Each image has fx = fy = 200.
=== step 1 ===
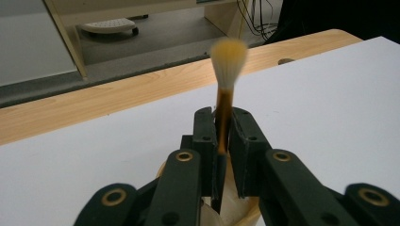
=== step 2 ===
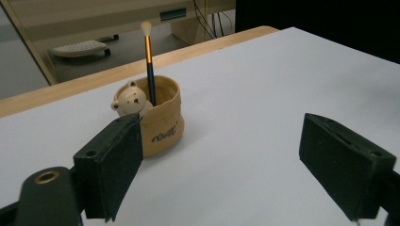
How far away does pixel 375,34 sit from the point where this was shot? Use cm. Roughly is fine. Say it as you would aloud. ninety centimetres
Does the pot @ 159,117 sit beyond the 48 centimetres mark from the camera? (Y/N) N
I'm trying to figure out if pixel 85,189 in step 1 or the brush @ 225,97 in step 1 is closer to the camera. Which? the brush @ 225,97 in step 1
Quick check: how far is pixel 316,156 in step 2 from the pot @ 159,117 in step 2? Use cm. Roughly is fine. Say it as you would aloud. seventeen centimetres
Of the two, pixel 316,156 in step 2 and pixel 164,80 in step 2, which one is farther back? pixel 164,80 in step 2
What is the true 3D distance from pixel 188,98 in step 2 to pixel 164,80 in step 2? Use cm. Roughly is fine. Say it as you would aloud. ten centimetres
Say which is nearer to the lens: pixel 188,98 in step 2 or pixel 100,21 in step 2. pixel 188,98 in step 2
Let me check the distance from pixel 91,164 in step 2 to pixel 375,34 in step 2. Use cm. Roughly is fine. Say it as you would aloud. one hundred twenty-three centimetres
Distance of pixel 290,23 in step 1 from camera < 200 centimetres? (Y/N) Y
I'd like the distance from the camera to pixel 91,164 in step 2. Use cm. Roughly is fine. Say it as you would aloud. six centimetres
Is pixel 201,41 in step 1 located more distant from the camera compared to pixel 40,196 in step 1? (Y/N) Y
